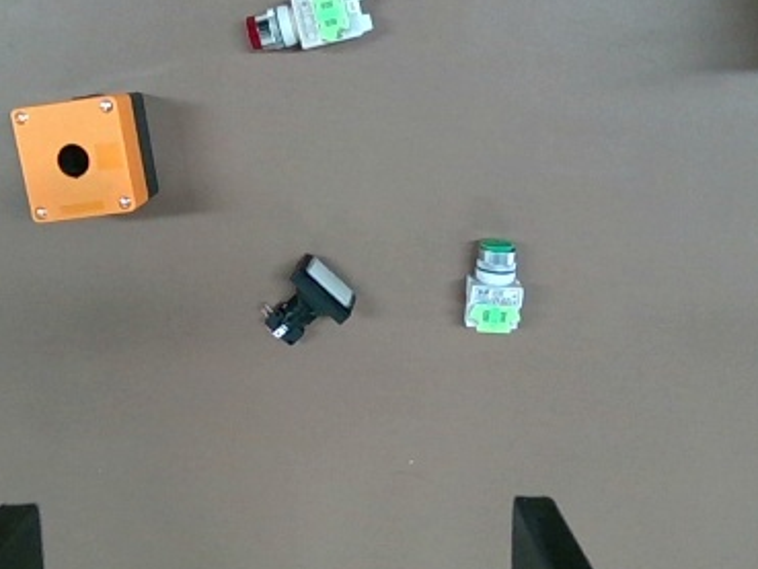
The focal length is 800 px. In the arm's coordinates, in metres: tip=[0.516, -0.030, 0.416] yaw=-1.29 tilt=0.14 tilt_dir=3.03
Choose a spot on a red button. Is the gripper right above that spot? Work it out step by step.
Red button: at (311, 21)
Spot straight below the gripper: (349, 172)
Offset right in the image ≈ -0.022 m
Offset up in the image ≈ 0.107 m
Image right, in the arm's axes = (cos(yaw), sin(yaw)) = (cos(-1.29), sin(-1.29)) = (0.277, -0.961)
Image up, in the arm's axes = (-sin(yaw), cos(yaw)) = (0.961, 0.277)
Move = offset right × image right + offset up × image up = -0.022 × (0.277, -0.961) + 0.107 × (0.961, 0.277) = (0.097, 0.051) m
New position = tip + move = (0.516, -0.030) + (0.097, 0.051) = (0.613, 0.021) m
Distance to move = √(0.097² + 0.051²) = 0.110 m
Lined up (within 0.02 m)? 0.110 ≥ 0.02, so no
